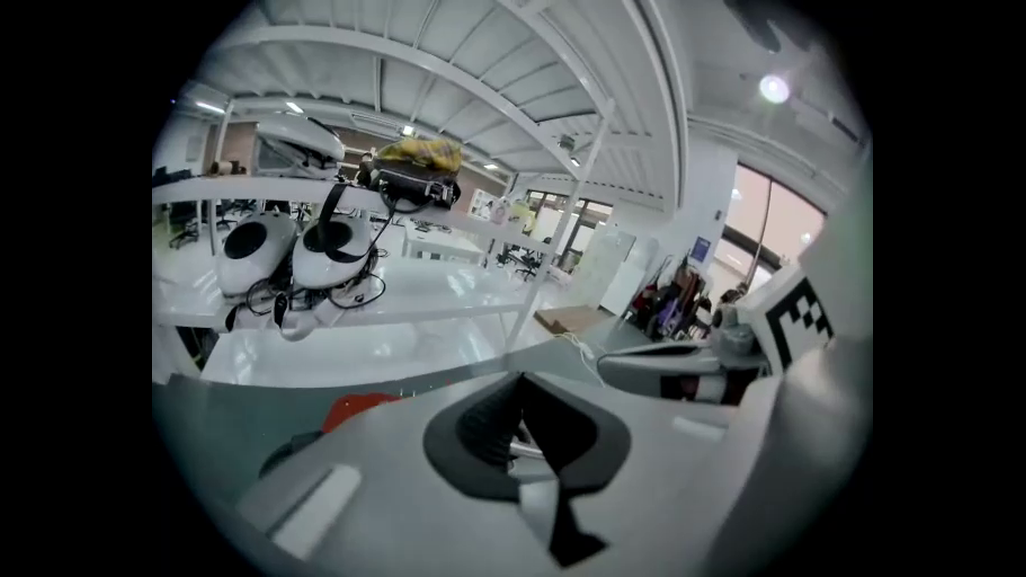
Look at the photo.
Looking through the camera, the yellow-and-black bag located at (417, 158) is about 0.38 metres away.
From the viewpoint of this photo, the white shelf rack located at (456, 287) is 0.89 metres away.
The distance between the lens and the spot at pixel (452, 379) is 0.78 metres.
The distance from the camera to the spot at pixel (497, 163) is 1.02 metres.
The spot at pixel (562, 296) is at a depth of 3.57 metres.
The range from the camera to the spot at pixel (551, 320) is 2.21 metres.
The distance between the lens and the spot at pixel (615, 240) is 3.38 metres.
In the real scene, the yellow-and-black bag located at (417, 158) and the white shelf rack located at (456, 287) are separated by 0.64 metres, point to point.
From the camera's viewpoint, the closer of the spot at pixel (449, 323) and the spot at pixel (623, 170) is the spot at pixel (449, 323).
